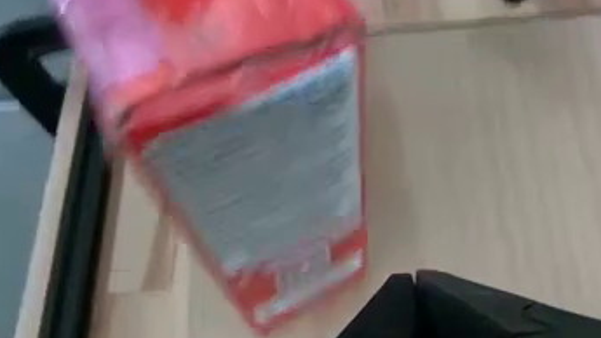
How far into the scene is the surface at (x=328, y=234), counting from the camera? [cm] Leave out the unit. 13.9
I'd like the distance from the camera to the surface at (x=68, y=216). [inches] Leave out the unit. 14.5
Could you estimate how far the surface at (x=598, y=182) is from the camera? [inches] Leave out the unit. 7.8
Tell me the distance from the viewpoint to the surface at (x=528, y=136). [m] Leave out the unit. 0.212
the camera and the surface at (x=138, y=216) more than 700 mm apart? No.
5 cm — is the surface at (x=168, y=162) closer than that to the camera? No.
